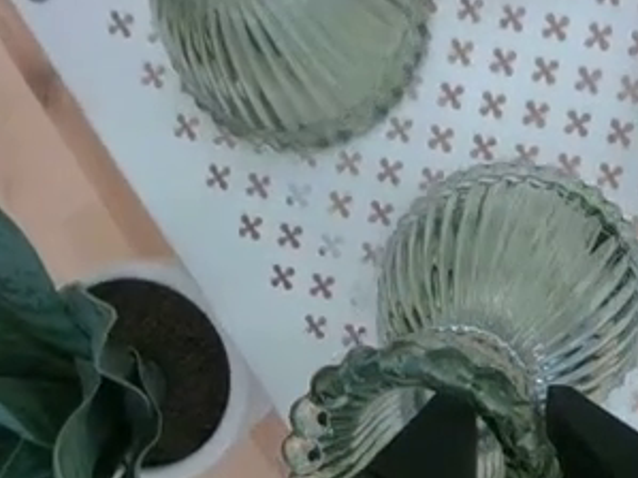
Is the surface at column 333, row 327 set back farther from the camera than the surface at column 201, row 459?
no
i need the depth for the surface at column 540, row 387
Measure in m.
It's about 0.110 meters away.
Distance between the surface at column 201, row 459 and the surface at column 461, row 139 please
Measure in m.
Just about 0.182 meters.
